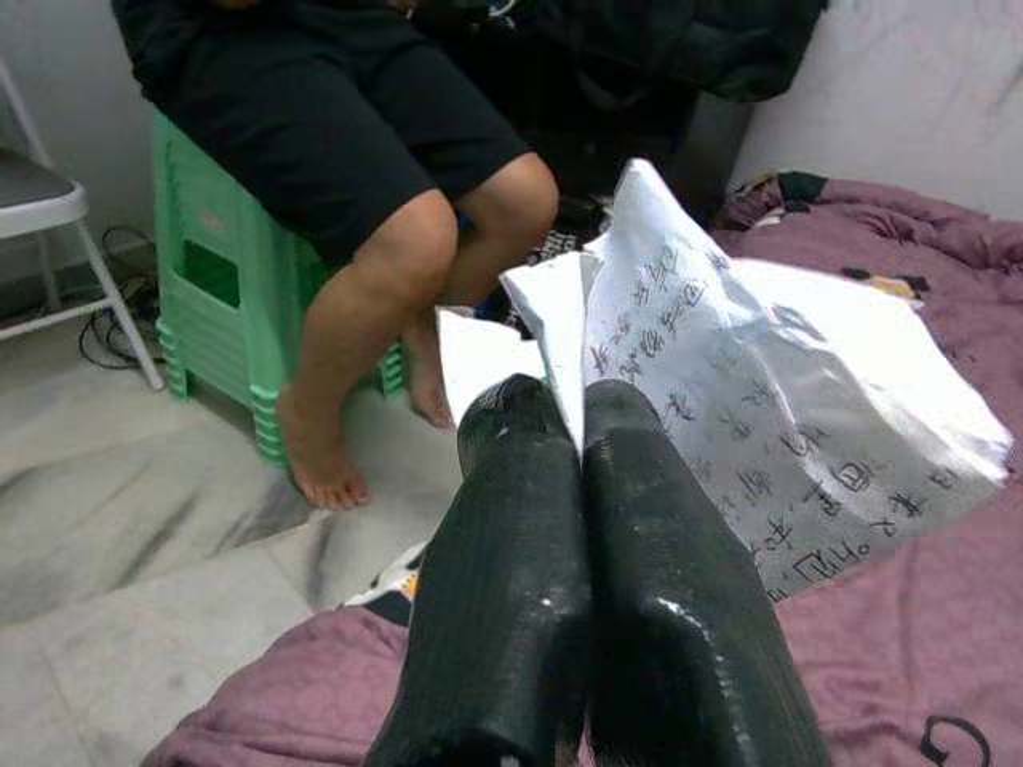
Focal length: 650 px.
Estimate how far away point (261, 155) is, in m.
0.797
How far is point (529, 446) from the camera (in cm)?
7.0
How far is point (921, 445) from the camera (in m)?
0.084
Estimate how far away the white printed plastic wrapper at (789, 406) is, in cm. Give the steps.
True size ~ 6.5 cm
Opposite edges: (599, 239), (928, 528)
Size in the image = sqrt((928 - 599)**2 + (528 - 239)**2) = 438 px
Depth = focal length * true size / size in the image = 650 * 6.5 / 438 = 9.6 cm
